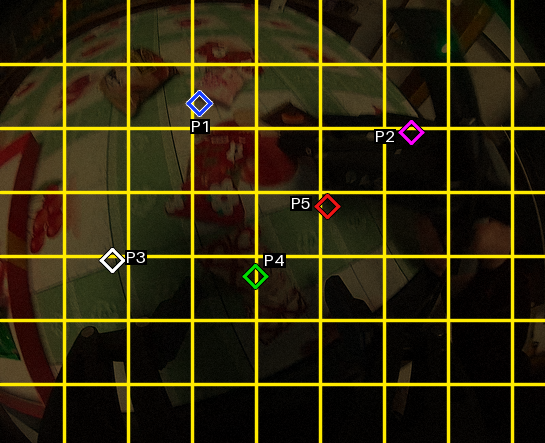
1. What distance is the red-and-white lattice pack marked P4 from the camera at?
11.8 cm
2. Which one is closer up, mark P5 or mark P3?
mark P3
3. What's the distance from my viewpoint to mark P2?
11.6 cm
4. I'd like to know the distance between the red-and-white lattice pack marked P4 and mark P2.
15.1 cm
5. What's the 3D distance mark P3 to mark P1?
16.0 cm
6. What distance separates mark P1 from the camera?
17.5 cm
